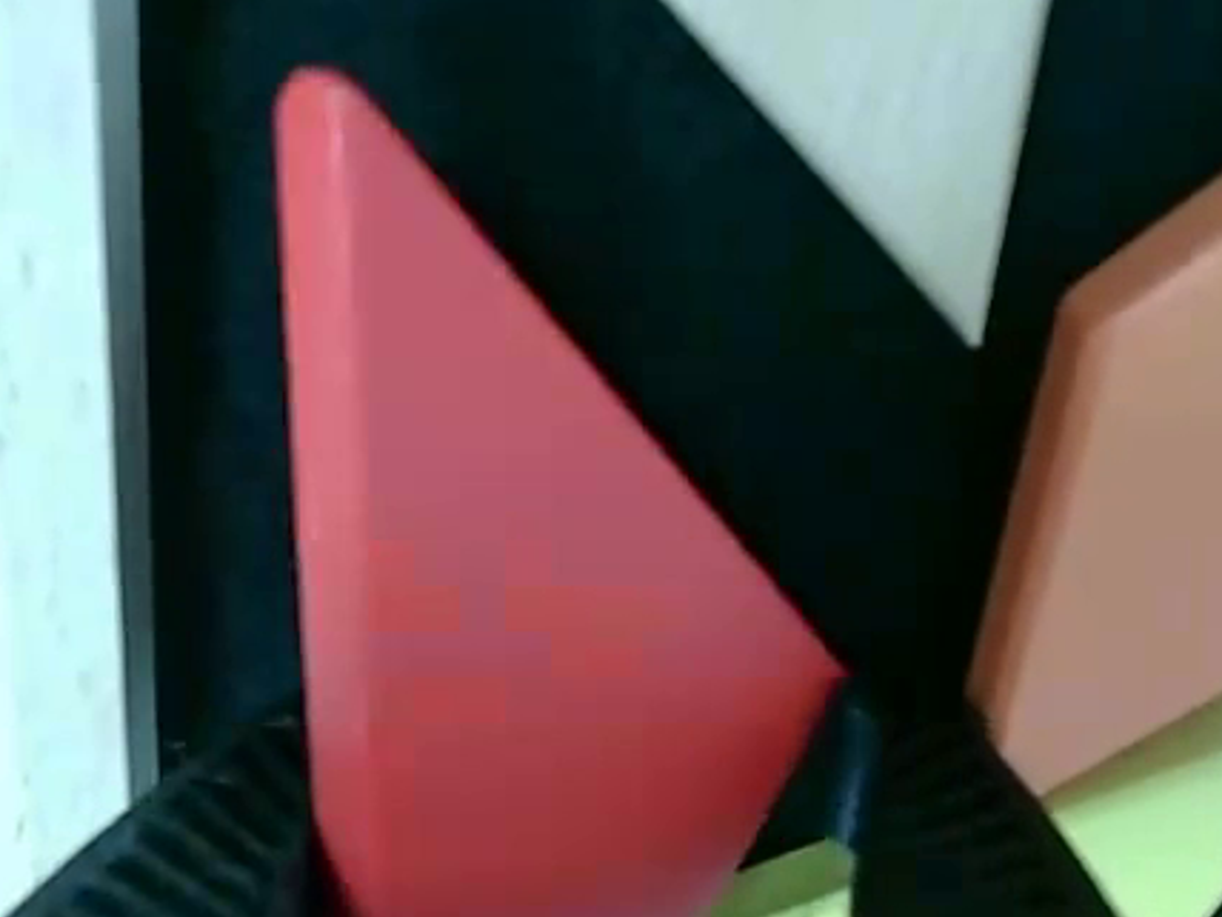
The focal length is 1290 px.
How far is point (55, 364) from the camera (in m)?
0.099
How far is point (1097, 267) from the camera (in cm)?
9.8
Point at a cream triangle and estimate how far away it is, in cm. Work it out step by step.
Location: (880, 24)
Edges: (691, 33), (1029, 101)
Size in pixels = √((1029 - 691)² + (101 - 33)²) = 345 px
Real size ≈ 2.3 cm
Distance = focal length · real size / size in pixels = 1290 · 2.3 / 345 = 8.6 cm
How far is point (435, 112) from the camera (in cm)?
9.5
